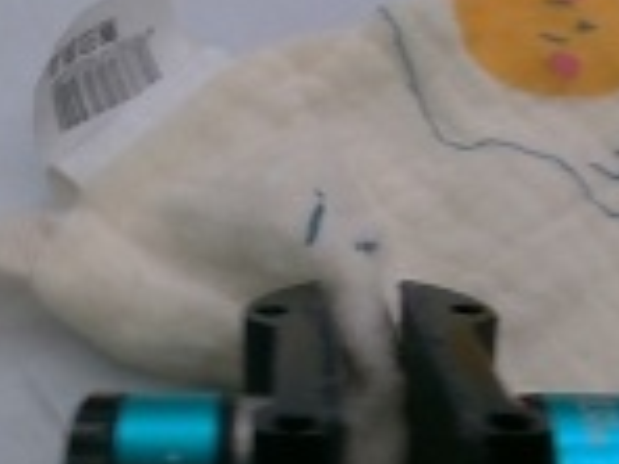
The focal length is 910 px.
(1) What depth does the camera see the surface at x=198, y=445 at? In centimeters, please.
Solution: The depth is 7.8 cm.
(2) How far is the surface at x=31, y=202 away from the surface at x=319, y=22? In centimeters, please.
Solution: Around 6.2 cm, point to point.
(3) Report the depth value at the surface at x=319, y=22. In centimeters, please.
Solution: 15.8 cm.
